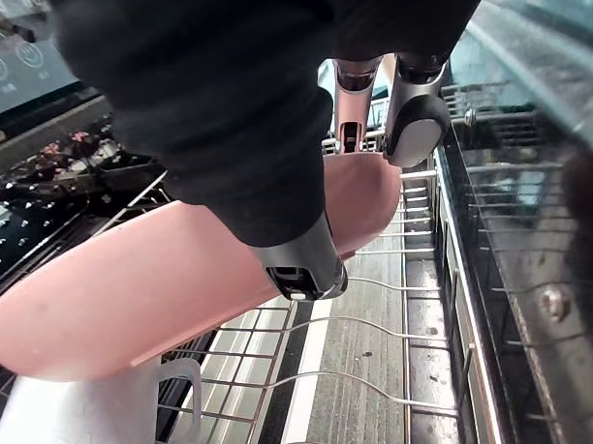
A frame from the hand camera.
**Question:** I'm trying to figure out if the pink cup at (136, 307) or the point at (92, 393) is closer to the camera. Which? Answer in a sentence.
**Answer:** Comparing the pink cup at (136, 307) with the point at (92, 393), the nearer to the camera is the pink cup at (136, 307).

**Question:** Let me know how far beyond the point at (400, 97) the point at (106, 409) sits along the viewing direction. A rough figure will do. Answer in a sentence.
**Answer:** Relative to the camera, the point at (106, 409) is deeper than the point at (400, 97) by 0.03 m.

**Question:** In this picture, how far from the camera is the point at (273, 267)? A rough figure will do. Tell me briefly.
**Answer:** The point at (273, 267) sits 0.08 m from the camera.

